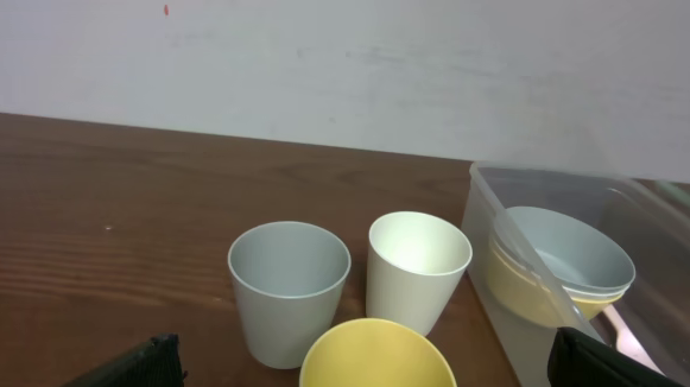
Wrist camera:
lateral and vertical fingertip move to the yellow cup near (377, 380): Right by 0.011 m / down by 0.114 m
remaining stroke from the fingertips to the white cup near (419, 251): 0.205 m
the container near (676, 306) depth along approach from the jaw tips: 0.197 m
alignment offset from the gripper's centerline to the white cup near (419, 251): Right by 0.051 m / down by 0.097 m
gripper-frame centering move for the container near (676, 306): Right by 0.281 m / down by 0.149 m
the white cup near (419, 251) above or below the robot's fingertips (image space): Above
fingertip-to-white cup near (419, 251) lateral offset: Right by 0.051 m
